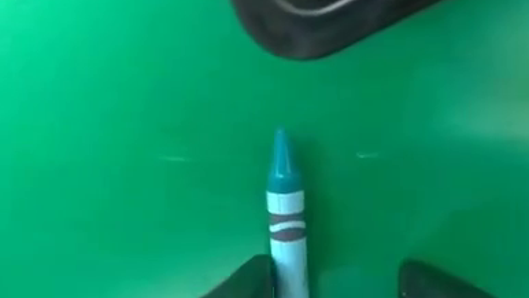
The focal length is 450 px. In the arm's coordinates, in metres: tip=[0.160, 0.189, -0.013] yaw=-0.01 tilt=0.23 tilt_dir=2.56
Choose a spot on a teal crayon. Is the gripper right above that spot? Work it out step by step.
Teal crayon: at (288, 262)
Where the gripper would land: (341, 275)
Gap right in the picture ≈ -0.011 m
Gap up in the picture ≈ 0.007 m
Picture right, in the arm's axes = (cos(yaw), sin(yaw)) = (cos(-0.01), sin(-0.01)) = (1.000, -0.010)
Picture up, in the arm's axes = (-sin(yaw), cos(yaw)) = (0.010, 1.000)
Move = gap right × picture right + gap up × picture up = -0.011 × (1.000, -0.010) + 0.007 × (0.010, 1.000) = (-0.011, 0.007) m
New position = tip + move = (0.160, 0.189) + (-0.011, 0.007) = (0.149, 0.196) m
Distance to move = √((-0.011)² + 0.007²) = 0.013 m
Lined up (within 0.02 m)? 0.013 < 0.02, so yes
